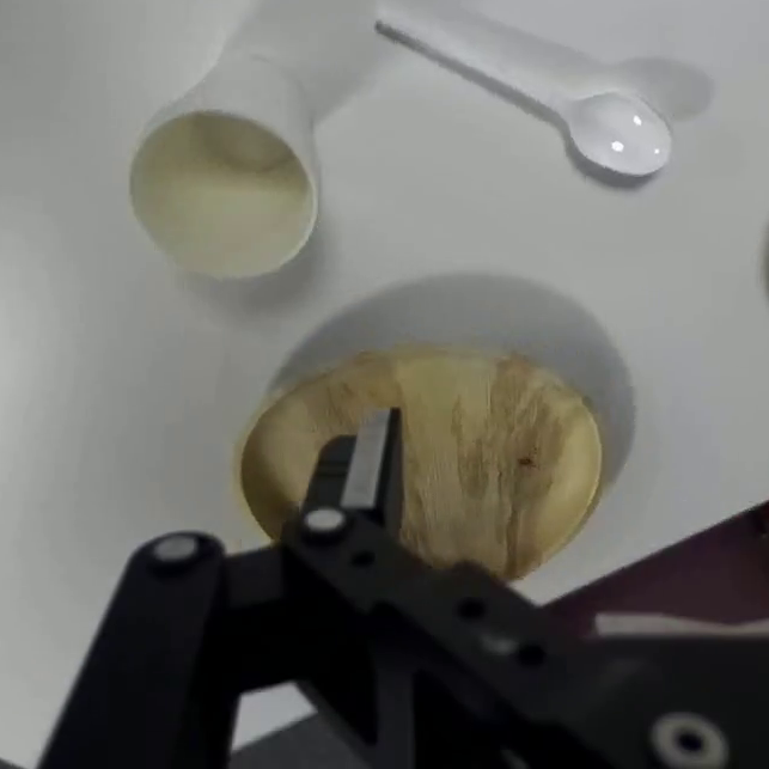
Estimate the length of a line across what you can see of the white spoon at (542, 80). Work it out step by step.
True size ≈ 14.0 cm
Edge pixels: (433, 11), (667, 160)
Size in pixels = √((667 - 433)² + (160 - 11)²) = 277 px
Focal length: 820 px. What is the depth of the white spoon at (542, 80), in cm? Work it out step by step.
Depth = focal length × true size / size in pixels = 820 × 14.0 / 277 = 41.4 cm
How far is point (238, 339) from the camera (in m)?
0.506
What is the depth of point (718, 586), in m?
0.724
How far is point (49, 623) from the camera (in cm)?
66.6
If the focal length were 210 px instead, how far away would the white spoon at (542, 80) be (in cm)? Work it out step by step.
Depth = focal length × true size / size in pixels = 210 × 14.0 / 277 = 10.6 cm
